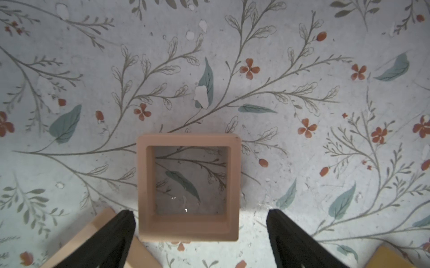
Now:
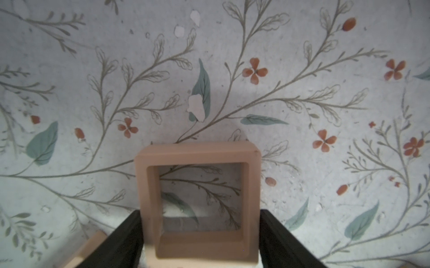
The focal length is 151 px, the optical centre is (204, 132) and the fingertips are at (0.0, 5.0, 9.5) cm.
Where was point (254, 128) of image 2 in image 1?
[249, 115]
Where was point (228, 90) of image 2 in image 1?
[228, 83]
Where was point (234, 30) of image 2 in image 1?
[233, 37]
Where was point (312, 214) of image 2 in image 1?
[299, 193]
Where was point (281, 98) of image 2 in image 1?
[271, 91]
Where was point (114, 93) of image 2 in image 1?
[133, 82]
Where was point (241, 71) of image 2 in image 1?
[239, 68]
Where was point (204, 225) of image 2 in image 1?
[204, 203]
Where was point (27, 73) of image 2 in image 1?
[60, 62]
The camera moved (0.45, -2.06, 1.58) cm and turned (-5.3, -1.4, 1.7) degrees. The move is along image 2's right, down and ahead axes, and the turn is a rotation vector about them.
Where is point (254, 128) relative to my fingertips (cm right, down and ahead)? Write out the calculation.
In image 1: (249, 115)
Lens distortion: small
With the camera's turn undone = (249, 115) rotated by (5.3, 1.4, -1.7) degrees = (253, 99)
Disparity in y = 99 - 128 = -29 px
Pixels from centre = 99 - 132 = -33 px
Depth = (focal length * move down - pixels from centre * move ahead) / disparity = (151 * (-2.06) - (-33) * 1.58) / (-29) = (-311.06 - (-52.14)) / (-29) = -258.92 / (-29) = 8.9 cm
Right of the camera = (x - centre x) * depth / focal length = (254 - 204) * 8.9 / 151 = 2.9 cm
Down from the camera = (y - centre y) * depth / focal length = (128 - 132) * 8.9 / 151 = -0.2 cm
From the fingertips = (right, down, depth) - fingertips = (2.9, -0.2, 8.9) - (0.0, 5.0, 9.5) = (2.9, -5.2, -0.6) cm
If I closed now, would that point be between the fingertips? no
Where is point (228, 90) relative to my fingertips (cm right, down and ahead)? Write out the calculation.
In image 1: (228, 83)
Lens distortion: small
With the camera's turn undone = (228, 83) rotated by (5.3, 1.4, -1.7) degrees = (231, 66)
Disparity in y = 66 - 90 = -24 px
Pixels from centre = 66 - 132 = -66 px
Depth = (focal length * move down - pixels from centre * move ahead) / disparity = (151 * (-2.06) - (-66) * 1.58) / (-24) = (-311.06 - (-104.28)) / (-24) = -206.78 / (-24) = 8.6 cm
Right of the camera = (x - centre x) * depth / focal length = (228 - 204) * 8.6 / 151 = 1.4 cm
Down from the camera = (y - centre y) * depth / focal length = (90 - 132) * 8.6 / 151 = -2.4 cm
From the fingertips = (right, down, depth) - fingertips = (1.4, -2.4, 8.6) - (0.0, 5.0, 9.5) = (1.4, -7.4, -0.9) cm
If I closed now, would that point be between the fingertips? no
